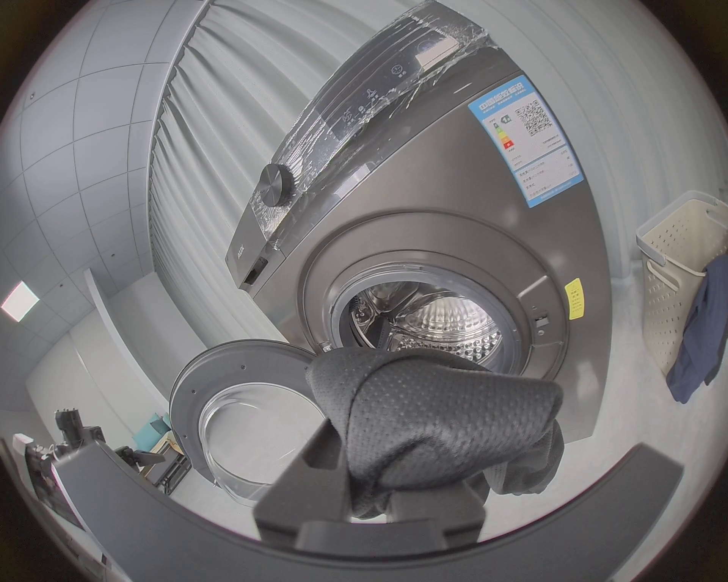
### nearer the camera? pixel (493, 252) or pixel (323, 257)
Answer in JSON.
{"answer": "pixel (493, 252)"}

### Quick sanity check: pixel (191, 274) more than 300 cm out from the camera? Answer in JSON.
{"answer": false}

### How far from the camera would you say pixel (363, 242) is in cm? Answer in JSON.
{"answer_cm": 25.5}

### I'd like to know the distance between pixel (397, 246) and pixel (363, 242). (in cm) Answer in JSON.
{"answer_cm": 4.7}

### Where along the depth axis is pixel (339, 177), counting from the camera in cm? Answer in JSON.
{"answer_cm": 20.7}

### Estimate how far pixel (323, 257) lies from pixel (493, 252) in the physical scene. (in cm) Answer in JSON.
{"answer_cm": 22.9}

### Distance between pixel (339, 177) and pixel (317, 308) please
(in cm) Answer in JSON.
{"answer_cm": 23.8}

